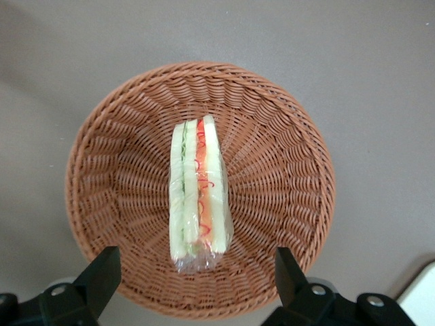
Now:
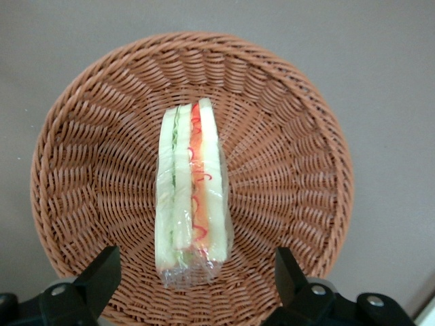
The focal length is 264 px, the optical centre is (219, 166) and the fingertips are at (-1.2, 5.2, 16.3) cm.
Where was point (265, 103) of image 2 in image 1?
[260, 117]
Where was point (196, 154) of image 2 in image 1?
[201, 165]
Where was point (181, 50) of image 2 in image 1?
[188, 77]
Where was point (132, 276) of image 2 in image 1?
[148, 265]
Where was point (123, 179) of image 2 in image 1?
[140, 183]
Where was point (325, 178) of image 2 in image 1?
[311, 181]
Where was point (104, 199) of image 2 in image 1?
[124, 200]
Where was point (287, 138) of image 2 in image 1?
[280, 146]
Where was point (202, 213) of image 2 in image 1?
[207, 214]
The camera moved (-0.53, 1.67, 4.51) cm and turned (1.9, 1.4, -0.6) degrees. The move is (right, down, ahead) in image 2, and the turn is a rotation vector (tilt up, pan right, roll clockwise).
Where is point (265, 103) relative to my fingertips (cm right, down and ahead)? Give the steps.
Same point in image 1: (260, 117)
Lens distortion: small
With the camera's turn undone = (260, 117) rotated by (-1.9, -1.4, 0.6) degrees = (254, 127)
Shift in y = 127 − 103 = 24 px
Pixels from centre = 127 − 166 = -39 px
Depth = (focal length × move down − pixels from centre × move ahead) / shift = (264 × 1.67 − (-39) × 4.51) / 24 = (440.88 − (-175.89)) / 24 = 616.77 / 24 = 25.7 cm
Right of the camera = (x − centre x) × depth / focal length = (265 − 219) × 25.7 / 264 = 4.5 cm
Down from the camera = (y − centre y) × depth / focal length = (103 − 166) × 25.7 / 264 = -6.1 cm
Offset = (right, down, depth) − fingertips = (4.5, -6.1, 25.7) − (-1.2, 5.2, 16.3) = (5.7, -11.3, 9.4) cm
Is that point where the fingertips would close? no
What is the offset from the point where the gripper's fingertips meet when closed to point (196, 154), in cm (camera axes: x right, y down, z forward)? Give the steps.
Same point in image 1: (201, 165)
Lens distortion: small
With the camera's turn undone = (201, 165) rotated by (-1.9, -1.4, 0.6) degrees = (194, 174)
Shift in y = 174 − 154 = 20 px
Pixels from centre = 174 − 166 = 8 px
Depth = (focal length × move down − pixels from centre × move ahead) / shift = (264 × 1.67 − 8 × 4.51) / 20 = (440.88 − 36.08) / 20 = 404.8 / 20 = 20.2 cm
Right of the camera = (x − centre x) × depth / focal length = (196 − 219) × 20.2 / 264 = -1.8 cm
Down from the camera = (y − centre y) × depth / focal length = (154 − 166) × 20.2 / 264 = -0.9 cm
Offset = (right, down, depth) − fingertips = (-1.8, -0.9, 20.2) − (-1.2, 5.2, 16.3) = (-0.6, -6.1, 3.9) cm
Is that point where the fingertips would close? no
